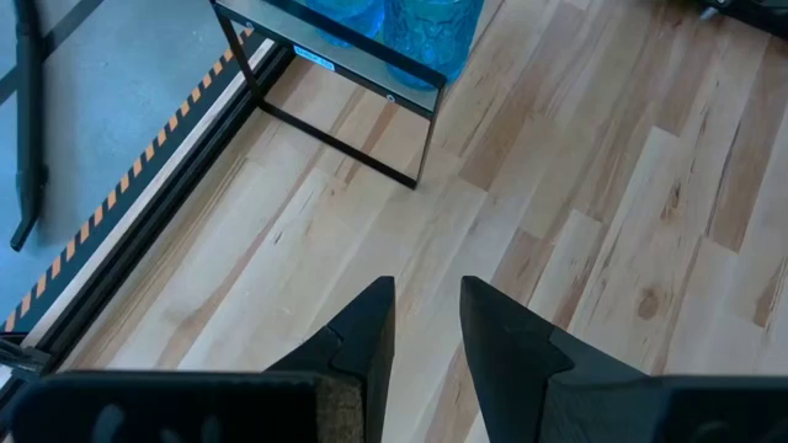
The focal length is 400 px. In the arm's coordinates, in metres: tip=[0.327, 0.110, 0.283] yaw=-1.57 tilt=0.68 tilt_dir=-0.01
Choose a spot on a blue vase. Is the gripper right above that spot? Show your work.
Blue vase: at (427, 25)
Where the gripper would land: (404, 343)
Gap right in the picture ≈ 0.009 m
Gap up in the picture ≈ 0.173 m
Picture right, in the arm's axes = (cos(yaw), sin(yaw)) = (cos(-1.57), sin(-1.57)) = (0.001, -1.000)
Picture up, in the arm's axes = (-sin(yaw), cos(yaw)) = (1.000, 0.001)
Move = gap right × picture right + gap up × picture up = 0.009 × (0.001, -1.000) + 0.173 × (1.000, 0.001) = (0.173, -0.009) m
Goal = tip + move = (0.327, 0.110) + (0.173, -0.009) = (0.500, 0.101) m
Distance to move = √(0.173² + (-0.009)²) = 0.173 m
Lined up (within 0.02 m)? 0.173 ≥ 0.02, so no
